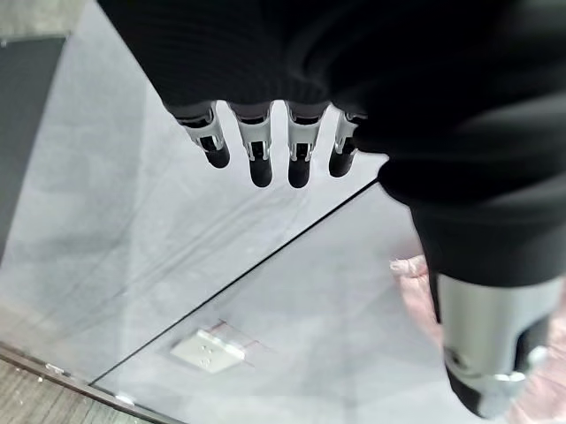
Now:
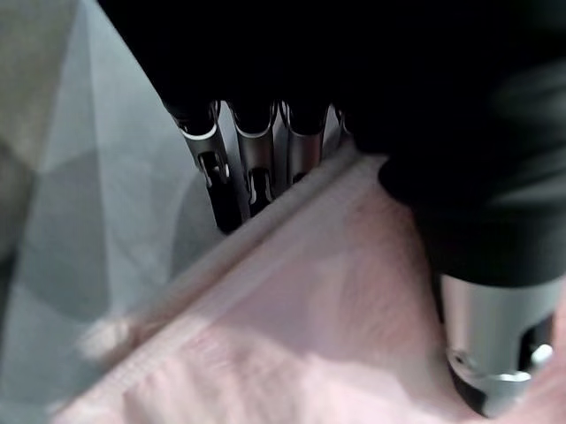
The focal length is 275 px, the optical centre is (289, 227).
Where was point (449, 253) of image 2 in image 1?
on the gripper
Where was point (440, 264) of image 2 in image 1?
on the gripper
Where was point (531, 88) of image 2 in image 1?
on the gripper
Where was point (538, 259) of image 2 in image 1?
on the gripper
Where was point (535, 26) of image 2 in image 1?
on the gripper
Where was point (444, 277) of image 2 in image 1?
on the gripper
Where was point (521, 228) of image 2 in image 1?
on the gripper
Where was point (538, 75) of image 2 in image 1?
on the gripper
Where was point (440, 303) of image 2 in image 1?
on the gripper
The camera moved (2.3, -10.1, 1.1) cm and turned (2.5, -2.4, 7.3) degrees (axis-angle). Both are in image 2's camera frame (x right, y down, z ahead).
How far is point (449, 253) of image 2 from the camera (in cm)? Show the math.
In image 1: it moves with the camera, so can't triangulate
Depth by eye ≈ 7.7 cm
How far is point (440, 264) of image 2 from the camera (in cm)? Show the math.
In image 1: it moves with the camera, so can't triangulate
Depth by eye ≈ 8.2 cm
